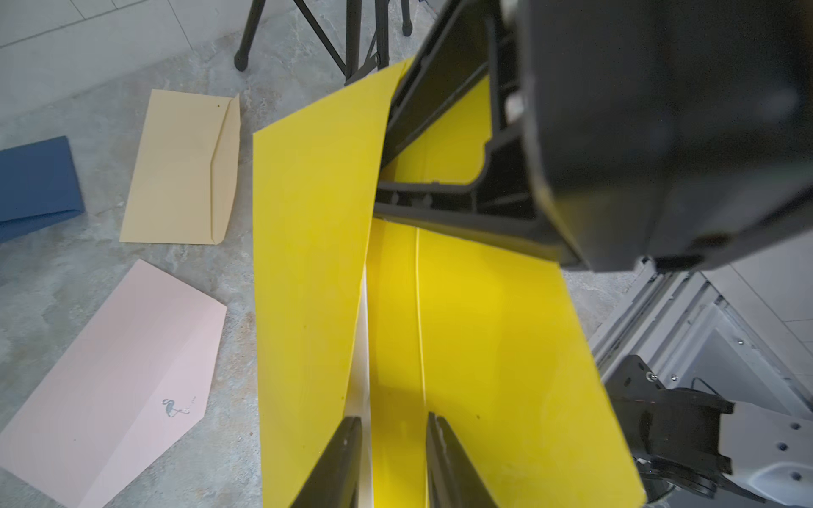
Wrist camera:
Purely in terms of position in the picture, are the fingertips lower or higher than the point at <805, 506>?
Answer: higher
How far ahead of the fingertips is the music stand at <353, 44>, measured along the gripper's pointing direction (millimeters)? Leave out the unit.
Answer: 392
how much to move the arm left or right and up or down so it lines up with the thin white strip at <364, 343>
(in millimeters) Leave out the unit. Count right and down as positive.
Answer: -12, -12
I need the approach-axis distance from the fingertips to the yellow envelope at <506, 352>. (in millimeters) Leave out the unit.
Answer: 7
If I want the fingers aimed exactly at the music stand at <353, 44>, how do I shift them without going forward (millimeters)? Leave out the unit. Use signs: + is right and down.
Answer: -53, -164
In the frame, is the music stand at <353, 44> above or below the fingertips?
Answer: above
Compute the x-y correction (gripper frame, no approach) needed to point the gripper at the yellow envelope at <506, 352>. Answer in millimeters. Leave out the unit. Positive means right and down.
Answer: 36, -24
